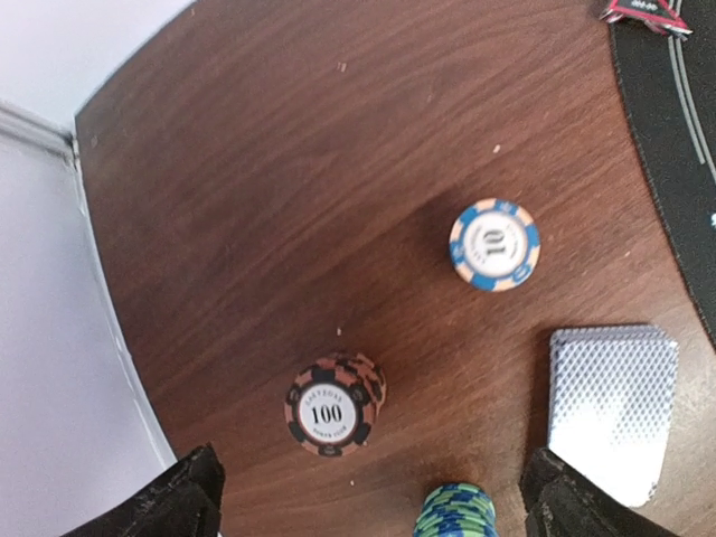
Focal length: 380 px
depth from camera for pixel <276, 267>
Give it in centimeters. 21.0cm
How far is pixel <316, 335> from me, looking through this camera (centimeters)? 20.1cm
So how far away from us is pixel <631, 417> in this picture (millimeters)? 142mm
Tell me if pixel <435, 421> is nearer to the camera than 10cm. no
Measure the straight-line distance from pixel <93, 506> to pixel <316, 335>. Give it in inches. 7.5in
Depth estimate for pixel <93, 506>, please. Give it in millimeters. 167mm
